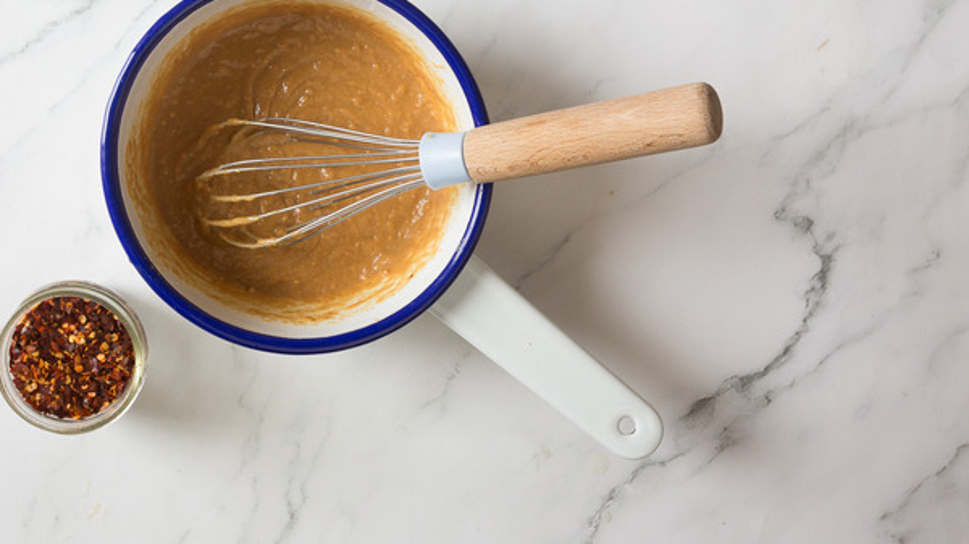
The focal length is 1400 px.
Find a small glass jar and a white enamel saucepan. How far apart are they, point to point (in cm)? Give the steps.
Small glass jar: at (107, 410), depth ≈ 61.1 cm
White enamel saucepan: at (446, 268), depth ≈ 57.6 cm
Difference in the image plane ≈ 16.0 cm
Depth difference = 61.1 - 57.6 = 3.5 cm
Total distance = sqrt(difference in the image plane^2 + depth difference^2) = sqrt(16.0^2 + 3.5^2) = 16.4 cm
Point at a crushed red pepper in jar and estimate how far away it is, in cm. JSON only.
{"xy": [70, 357], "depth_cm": 61.4}
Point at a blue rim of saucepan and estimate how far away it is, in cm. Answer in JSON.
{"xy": [120, 202], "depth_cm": 57.4}
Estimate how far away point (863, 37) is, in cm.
65.4
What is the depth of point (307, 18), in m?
0.619
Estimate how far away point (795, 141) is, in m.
0.654
